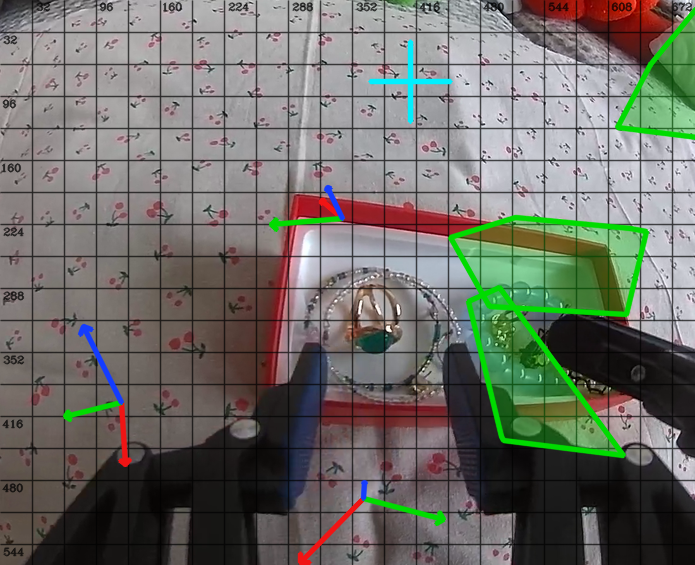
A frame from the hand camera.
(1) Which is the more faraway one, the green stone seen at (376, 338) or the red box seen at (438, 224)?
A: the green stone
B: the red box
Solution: B: the red box
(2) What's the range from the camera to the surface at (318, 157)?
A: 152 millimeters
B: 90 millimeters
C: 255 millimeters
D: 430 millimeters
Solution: C: 255 millimeters
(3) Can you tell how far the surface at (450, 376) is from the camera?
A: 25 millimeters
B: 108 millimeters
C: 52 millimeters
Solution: B: 108 millimeters
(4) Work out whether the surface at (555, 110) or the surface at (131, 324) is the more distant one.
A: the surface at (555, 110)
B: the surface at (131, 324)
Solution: A: the surface at (555, 110)
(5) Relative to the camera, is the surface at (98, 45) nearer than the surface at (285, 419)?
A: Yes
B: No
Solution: B: No
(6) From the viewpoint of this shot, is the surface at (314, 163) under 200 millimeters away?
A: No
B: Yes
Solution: A: No
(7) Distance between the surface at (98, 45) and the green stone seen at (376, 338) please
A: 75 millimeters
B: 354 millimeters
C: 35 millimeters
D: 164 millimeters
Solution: B: 354 millimeters
